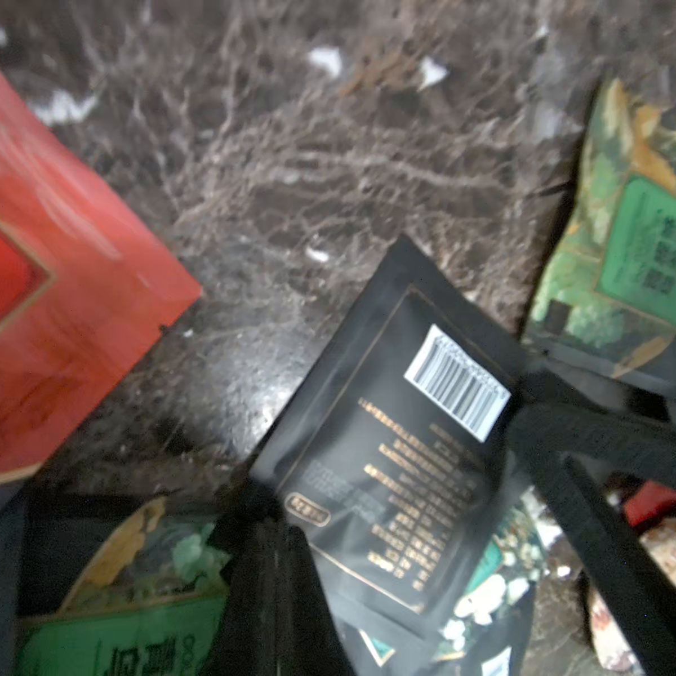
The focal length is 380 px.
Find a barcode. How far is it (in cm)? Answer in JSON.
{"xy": [445, 374], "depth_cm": 11.0}
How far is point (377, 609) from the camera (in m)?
0.112
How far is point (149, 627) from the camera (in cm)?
8.1
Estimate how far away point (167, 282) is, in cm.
8.0
